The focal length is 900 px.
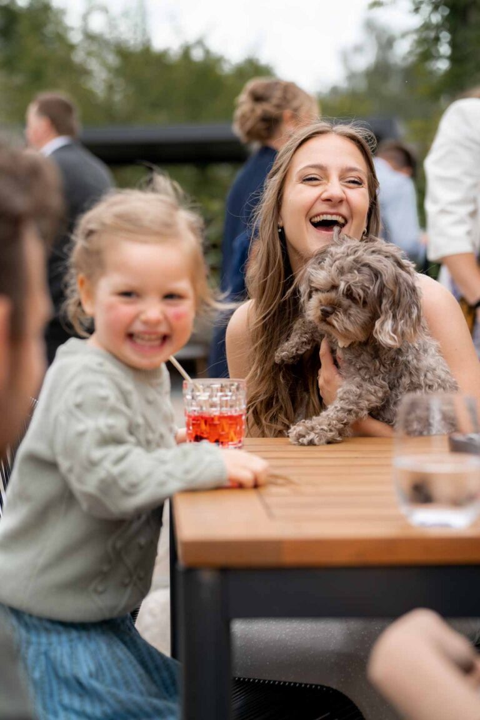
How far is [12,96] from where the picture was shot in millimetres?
26516

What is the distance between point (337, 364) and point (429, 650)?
5.06 ft

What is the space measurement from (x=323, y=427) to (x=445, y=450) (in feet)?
3.25

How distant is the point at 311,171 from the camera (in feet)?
9.68

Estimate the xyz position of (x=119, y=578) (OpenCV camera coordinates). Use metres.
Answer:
(-0.25, 0.44, 1.84)

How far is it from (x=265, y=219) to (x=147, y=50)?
1098 inches

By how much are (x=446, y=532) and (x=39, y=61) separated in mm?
29635

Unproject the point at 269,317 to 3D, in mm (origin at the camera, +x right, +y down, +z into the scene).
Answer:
(97, -142, 2998)

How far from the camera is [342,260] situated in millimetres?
2680

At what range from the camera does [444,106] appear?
7418mm

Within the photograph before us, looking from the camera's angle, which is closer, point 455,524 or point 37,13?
point 455,524

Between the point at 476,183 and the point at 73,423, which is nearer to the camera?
the point at 73,423

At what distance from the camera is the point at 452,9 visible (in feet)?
18.5

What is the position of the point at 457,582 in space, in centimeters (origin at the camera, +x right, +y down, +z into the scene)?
(35, 36, 145)

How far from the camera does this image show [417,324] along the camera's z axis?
257 cm

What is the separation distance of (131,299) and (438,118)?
7388 mm

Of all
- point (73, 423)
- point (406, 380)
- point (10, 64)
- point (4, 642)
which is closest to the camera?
point (4, 642)

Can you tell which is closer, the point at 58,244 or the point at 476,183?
the point at 476,183

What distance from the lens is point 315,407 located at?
2.92m

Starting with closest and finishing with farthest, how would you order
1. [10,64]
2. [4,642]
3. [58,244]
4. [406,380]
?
1. [4,642]
2. [406,380]
3. [58,244]
4. [10,64]

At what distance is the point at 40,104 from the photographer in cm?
727

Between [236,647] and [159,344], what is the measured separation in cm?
127

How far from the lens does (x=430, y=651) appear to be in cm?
129
